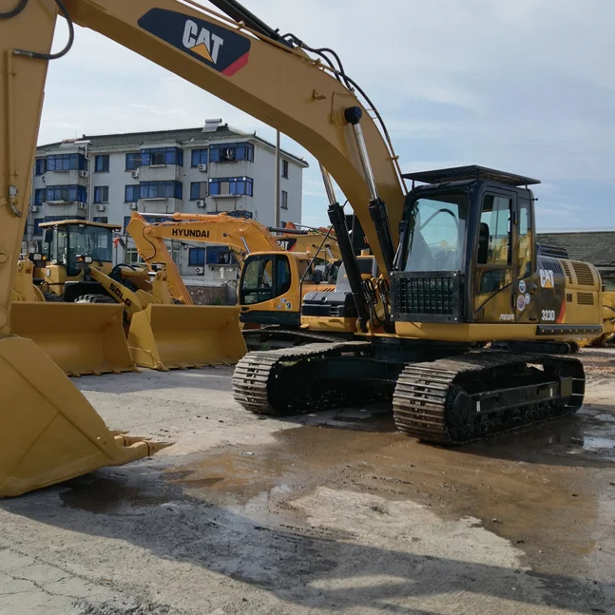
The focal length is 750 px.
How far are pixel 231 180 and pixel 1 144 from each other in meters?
45.6

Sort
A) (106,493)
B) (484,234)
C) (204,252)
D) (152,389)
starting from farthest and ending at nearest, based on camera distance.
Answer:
(204,252) → (152,389) → (484,234) → (106,493)

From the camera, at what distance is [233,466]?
237 inches

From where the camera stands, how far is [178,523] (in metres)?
4.53

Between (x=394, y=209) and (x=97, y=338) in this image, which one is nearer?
(x=394, y=209)

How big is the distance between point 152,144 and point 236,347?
42618mm

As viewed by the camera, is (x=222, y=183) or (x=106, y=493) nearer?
(x=106, y=493)

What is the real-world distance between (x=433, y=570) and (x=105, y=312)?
810 centimetres

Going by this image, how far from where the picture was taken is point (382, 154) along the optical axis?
26.3 feet

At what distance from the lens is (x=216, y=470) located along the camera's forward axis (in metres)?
5.84

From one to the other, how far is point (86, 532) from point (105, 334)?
7.22 meters

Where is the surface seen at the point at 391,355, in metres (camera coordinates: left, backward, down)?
(-0.92, -8.34, 0.53)

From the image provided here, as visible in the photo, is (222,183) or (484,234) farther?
(222,183)

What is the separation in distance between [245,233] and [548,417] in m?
9.16

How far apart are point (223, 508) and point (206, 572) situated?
3.59 feet

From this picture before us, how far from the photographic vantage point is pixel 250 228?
53.8ft

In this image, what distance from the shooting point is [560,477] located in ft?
19.8

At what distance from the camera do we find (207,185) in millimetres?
50628

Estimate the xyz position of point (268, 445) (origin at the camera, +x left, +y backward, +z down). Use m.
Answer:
(0.36, -6.84, 1.25)

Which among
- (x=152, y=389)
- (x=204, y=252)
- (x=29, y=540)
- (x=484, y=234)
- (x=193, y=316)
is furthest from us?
(x=204, y=252)

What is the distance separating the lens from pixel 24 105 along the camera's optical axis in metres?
4.96

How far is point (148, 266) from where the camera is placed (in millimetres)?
16212

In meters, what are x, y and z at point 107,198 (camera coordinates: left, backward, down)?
(14.56, -53.90, -7.97)
